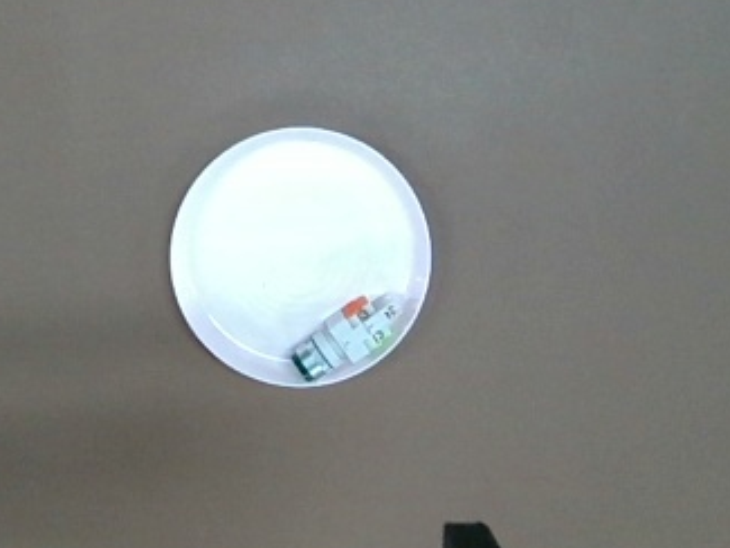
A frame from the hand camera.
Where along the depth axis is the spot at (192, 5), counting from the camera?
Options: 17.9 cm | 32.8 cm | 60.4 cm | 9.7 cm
60.4 cm
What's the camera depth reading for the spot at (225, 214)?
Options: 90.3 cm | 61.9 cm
61.9 cm
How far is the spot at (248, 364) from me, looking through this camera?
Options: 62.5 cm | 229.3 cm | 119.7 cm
62.5 cm
